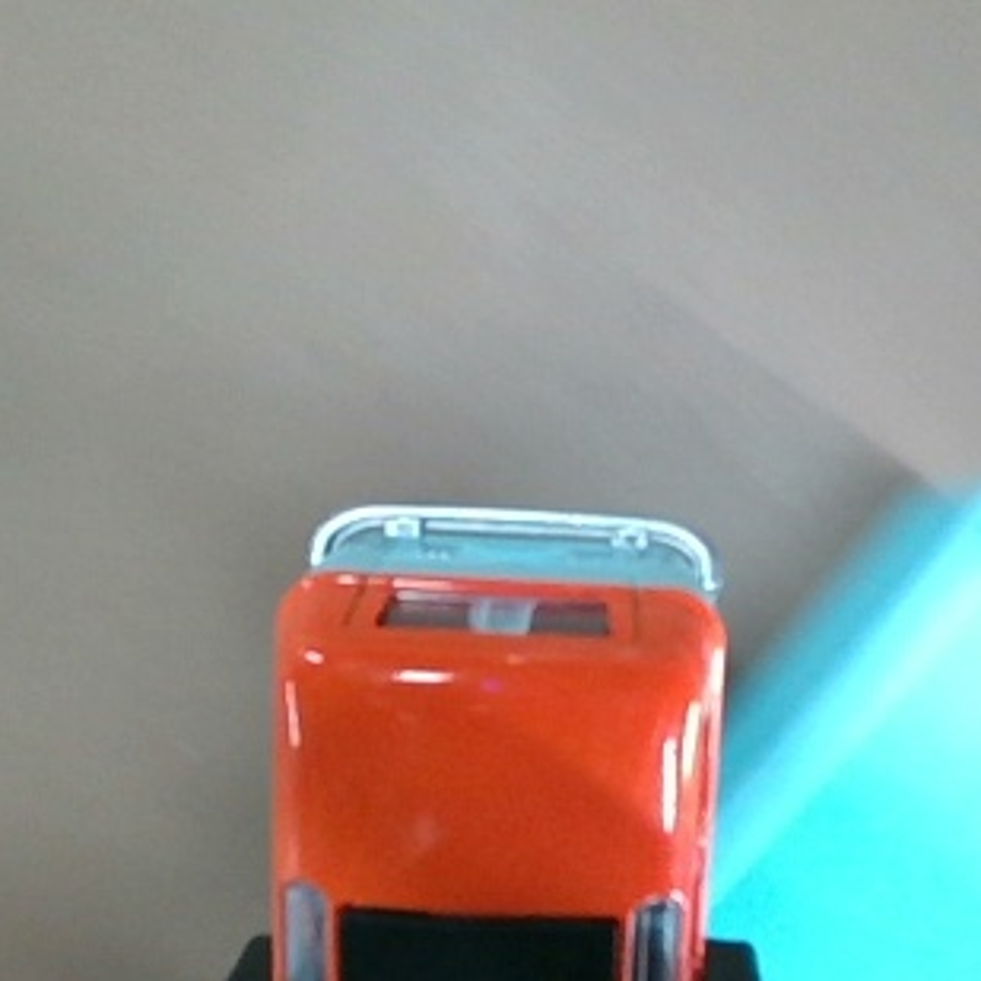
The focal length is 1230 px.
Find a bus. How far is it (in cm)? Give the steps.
Pixel: (500, 677)
Opposite edges: (274, 914), (706, 914)
Span in pixels = 706 − 274 = 432 px
Actual span ≈ 4.4 cm
Depth = focal length × actual span ÷ span in pixels = 1230 × 4.4 ÷ 432 = 12.5 cm
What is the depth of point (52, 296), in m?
0.339
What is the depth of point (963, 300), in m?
0.340
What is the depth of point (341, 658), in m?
0.119
